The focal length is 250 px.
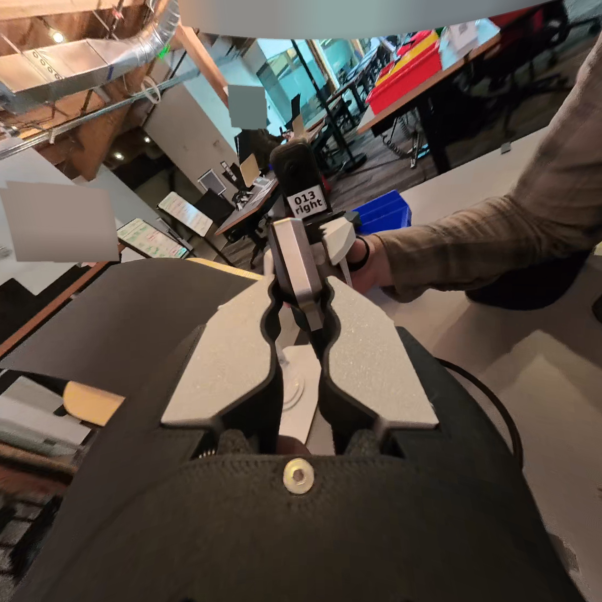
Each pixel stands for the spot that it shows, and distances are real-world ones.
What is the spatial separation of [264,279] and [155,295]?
45.7 centimetres

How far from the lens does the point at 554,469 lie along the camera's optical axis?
0.834ft

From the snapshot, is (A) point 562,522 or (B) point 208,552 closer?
(B) point 208,552

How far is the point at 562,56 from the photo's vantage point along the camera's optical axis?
2.154 meters

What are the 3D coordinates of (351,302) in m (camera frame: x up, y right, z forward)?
(-0.001, 0.021, 0.105)

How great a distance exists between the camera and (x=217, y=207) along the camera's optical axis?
317.4cm

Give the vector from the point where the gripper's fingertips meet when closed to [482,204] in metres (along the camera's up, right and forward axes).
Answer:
(0.127, 0.259, 0.219)

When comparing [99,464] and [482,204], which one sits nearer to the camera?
[99,464]

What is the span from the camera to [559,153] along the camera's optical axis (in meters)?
0.284

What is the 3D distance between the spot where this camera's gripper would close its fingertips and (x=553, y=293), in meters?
0.407

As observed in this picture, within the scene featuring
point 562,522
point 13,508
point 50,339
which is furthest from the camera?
point 13,508

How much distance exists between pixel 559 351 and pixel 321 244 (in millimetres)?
350

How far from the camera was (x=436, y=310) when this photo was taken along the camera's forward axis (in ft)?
1.500

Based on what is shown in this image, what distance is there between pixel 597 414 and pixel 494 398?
8.4 cm

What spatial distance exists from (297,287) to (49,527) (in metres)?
2.311

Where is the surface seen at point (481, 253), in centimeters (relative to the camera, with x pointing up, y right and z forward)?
(6.3, 24.1, 33.6)

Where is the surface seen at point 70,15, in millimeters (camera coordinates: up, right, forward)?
(3532, -2850, 3121)

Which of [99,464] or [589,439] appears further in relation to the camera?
[589,439]

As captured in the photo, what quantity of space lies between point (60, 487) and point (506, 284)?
2.818 m

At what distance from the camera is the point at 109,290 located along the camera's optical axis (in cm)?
52.3

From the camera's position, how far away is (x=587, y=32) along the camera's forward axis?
212.6 cm

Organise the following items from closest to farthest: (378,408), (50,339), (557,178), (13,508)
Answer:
(378,408) → (557,178) → (50,339) → (13,508)

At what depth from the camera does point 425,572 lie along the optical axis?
0.126ft

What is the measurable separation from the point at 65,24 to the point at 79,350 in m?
5.185

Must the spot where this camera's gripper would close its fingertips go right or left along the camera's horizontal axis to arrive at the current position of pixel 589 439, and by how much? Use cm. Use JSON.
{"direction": "right", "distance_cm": 29.0}

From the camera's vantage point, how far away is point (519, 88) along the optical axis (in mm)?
1978

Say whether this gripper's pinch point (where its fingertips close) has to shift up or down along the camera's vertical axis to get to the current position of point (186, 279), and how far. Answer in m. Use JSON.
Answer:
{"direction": "up", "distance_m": 0.034}
